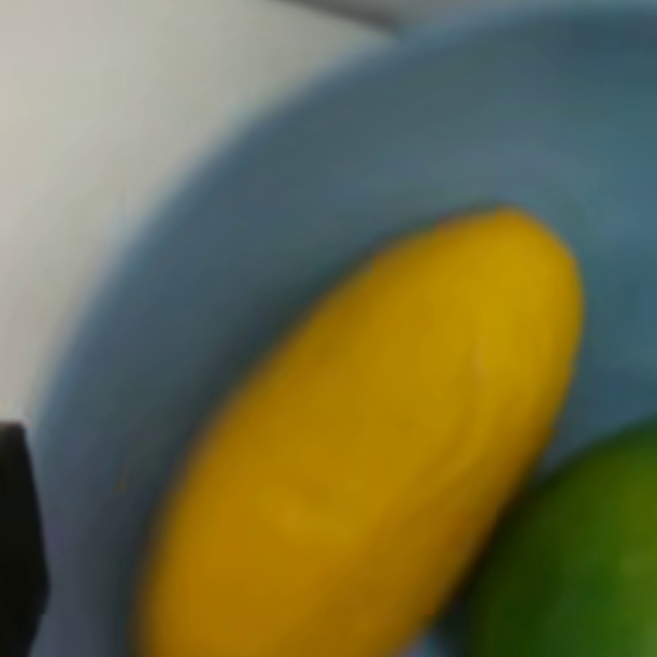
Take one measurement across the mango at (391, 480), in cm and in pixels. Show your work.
True size ≈ 5.5 cm
Opposite edges: (239, 384), (484, 540)
Size in the image = √((484 - 239)² + (540 - 384)²) = 290 px
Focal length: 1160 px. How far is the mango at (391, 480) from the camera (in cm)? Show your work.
Depth = focal length · true size / size in the image = 1160 · 5.5 / 290 = 22.0 cm
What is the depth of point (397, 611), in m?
0.204
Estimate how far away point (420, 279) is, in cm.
22.4
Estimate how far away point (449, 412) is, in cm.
21.1
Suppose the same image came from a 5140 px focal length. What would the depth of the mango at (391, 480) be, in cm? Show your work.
Depth = focal length · true size / size in the image = 5140 · 5.5 / 290 = 97.5 cm
